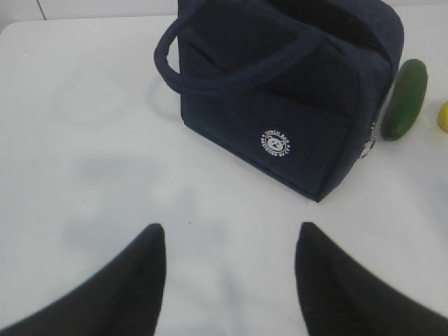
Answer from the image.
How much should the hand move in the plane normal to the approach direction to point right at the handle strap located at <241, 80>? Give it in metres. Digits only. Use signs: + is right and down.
[0.010, -0.033]

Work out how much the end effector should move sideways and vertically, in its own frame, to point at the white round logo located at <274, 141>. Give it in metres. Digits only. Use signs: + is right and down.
[0.049, 0.042]

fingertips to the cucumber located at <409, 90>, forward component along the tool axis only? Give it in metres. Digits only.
0.342

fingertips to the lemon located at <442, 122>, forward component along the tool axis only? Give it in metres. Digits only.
0.334

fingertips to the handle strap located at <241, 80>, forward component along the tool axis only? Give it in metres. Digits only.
0.164

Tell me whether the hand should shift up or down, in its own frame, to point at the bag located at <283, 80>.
up

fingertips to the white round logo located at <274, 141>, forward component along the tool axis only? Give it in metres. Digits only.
0.240

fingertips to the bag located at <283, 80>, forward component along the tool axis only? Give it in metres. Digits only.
0.208

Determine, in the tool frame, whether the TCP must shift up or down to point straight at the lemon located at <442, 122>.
down

